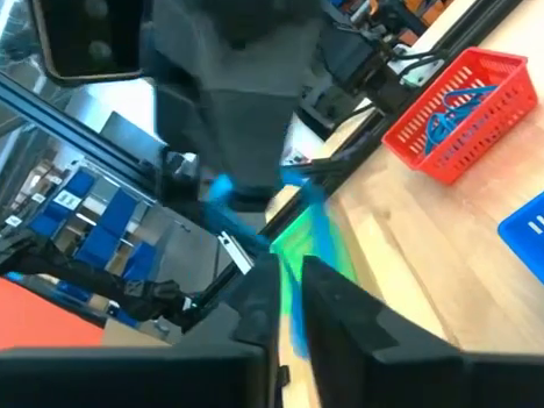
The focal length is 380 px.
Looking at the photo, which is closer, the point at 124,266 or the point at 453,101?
the point at 453,101

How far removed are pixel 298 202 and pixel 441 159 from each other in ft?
1.089

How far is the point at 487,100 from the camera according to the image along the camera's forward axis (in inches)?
15.44

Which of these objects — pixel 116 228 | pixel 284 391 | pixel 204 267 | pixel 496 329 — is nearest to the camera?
pixel 496 329

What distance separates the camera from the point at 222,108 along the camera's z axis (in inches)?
4.42

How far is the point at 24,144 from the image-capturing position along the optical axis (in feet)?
12.377

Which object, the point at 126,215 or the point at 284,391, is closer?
the point at 284,391

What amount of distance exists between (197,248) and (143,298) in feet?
10.593

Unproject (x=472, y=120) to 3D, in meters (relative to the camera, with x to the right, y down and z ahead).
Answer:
(0.209, -0.088, 0.401)

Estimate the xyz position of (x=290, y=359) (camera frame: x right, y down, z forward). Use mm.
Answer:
(24, 211, 509)

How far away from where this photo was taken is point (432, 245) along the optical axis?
421 millimetres

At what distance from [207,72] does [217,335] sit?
0.085m

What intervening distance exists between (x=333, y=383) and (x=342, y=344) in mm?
12

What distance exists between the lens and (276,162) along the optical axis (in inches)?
4.28

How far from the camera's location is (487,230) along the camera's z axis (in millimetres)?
377

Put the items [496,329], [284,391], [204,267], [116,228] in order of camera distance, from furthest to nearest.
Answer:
[116,228], [204,267], [284,391], [496,329]

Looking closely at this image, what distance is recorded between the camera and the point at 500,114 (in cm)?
40.5

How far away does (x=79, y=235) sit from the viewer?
12.584ft

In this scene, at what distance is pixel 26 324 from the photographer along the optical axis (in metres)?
2.101

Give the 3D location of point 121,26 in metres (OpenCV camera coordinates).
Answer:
(-0.064, -0.075, 0.156)

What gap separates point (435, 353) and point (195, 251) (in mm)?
3968

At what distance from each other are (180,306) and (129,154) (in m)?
0.358

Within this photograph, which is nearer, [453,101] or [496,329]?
[496,329]
